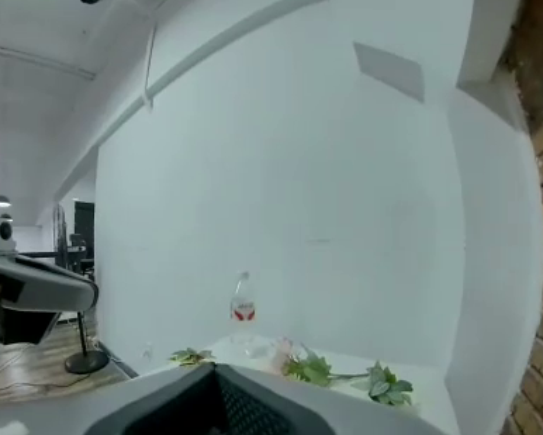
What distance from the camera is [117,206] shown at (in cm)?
128.3

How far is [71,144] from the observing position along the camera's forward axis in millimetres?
1996

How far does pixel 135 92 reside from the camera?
1.251 m

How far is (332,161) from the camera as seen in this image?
2.300ft

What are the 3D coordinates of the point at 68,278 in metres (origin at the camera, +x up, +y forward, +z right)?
(-0.040, 0.108, -0.153)

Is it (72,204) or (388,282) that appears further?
(72,204)

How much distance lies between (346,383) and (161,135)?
54.21 inches

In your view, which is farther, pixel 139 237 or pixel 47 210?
pixel 47 210

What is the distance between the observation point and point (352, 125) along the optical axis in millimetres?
688

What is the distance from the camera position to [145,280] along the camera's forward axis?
3.427 feet

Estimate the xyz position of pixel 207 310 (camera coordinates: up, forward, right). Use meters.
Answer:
(-0.402, 0.823, -0.269)

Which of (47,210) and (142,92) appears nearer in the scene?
(142,92)

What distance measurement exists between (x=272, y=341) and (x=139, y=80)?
1787mm

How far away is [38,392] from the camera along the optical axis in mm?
533

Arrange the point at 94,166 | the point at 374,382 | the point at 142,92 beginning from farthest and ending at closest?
the point at 94,166 > the point at 142,92 > the point at 374,382

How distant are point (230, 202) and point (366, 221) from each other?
50.0 cm

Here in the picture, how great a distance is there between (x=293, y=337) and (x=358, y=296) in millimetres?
256

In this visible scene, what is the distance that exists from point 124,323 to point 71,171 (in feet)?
6.899

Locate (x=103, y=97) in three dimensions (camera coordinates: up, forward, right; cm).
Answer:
(128.2, 158.3, -153.2)

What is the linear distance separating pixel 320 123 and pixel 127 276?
1.375 metres

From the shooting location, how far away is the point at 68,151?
2.024 m

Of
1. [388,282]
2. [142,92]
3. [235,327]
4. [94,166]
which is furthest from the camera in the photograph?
[94,166]

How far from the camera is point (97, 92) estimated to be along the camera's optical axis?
1704mm
